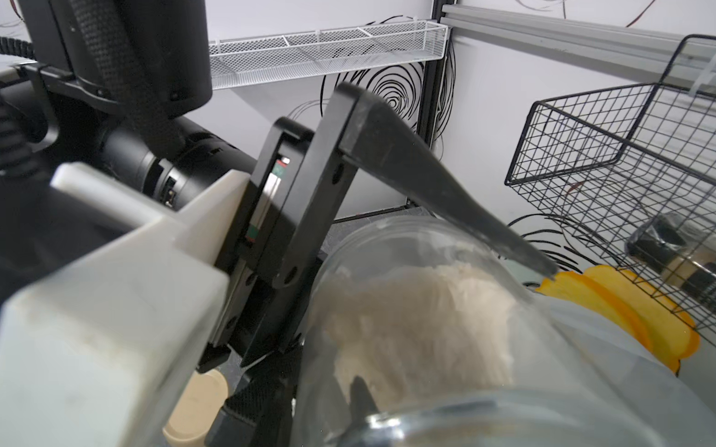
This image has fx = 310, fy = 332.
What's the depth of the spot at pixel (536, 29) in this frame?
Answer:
About 46 cm
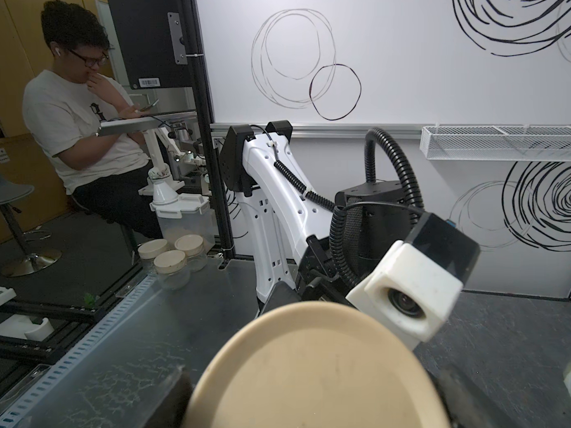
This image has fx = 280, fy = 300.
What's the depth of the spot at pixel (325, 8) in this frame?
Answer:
About 60 cm
